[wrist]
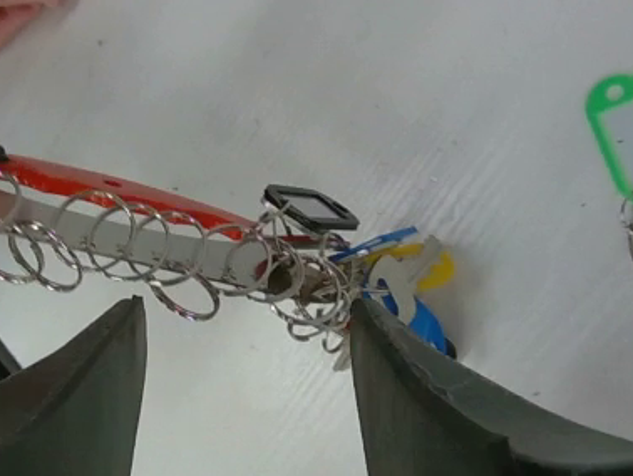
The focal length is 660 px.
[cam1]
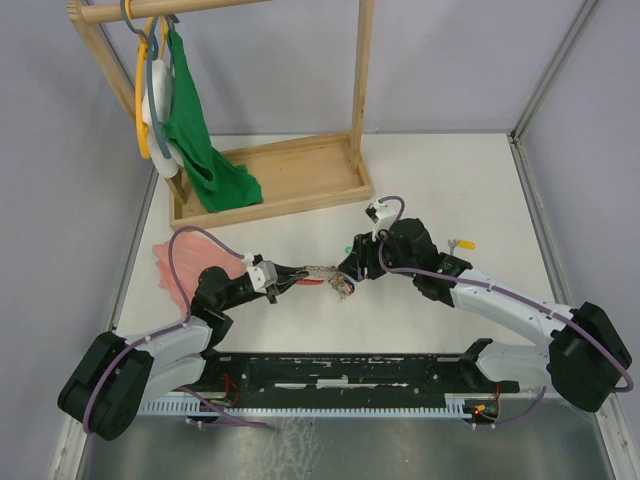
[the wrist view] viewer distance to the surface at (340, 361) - 25.7 centimetres.
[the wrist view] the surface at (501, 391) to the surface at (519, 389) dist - 16.4 centimetres.
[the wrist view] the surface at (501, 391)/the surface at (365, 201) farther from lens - The surface at (365, 201).
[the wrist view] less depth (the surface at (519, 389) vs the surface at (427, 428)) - The surface at (427, 428).
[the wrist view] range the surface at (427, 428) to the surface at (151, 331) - 25.4 centimetres.
